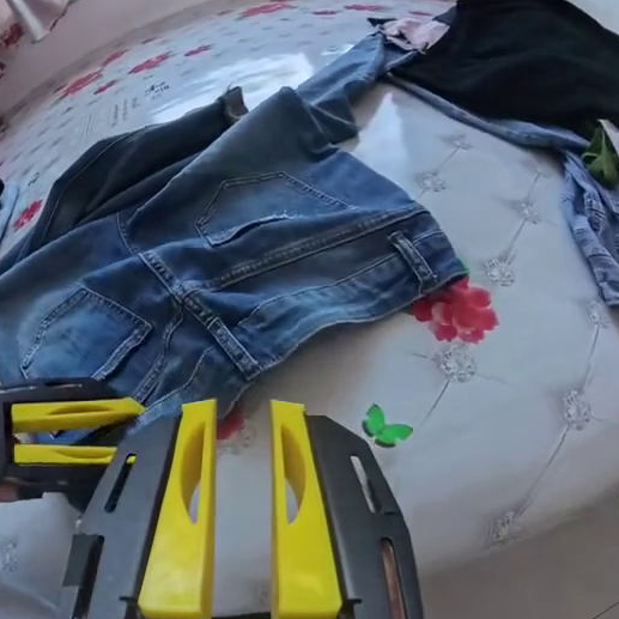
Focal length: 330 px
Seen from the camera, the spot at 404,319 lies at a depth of 316 mm.
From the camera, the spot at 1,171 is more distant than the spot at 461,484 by 554 mm.
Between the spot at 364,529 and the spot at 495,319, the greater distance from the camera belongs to the spot at 495,319.
